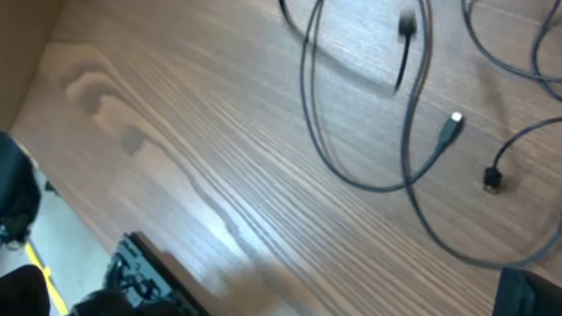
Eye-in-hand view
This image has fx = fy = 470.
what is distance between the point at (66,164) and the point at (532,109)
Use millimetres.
Approx. 685mm
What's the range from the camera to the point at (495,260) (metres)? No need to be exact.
Approx. 0.43m
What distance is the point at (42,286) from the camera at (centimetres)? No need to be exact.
Approx. 10cm
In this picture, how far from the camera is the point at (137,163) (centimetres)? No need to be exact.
Approx. 69cm
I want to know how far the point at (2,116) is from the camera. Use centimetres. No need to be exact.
Approx. 86cm
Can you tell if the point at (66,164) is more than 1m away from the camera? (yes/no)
No
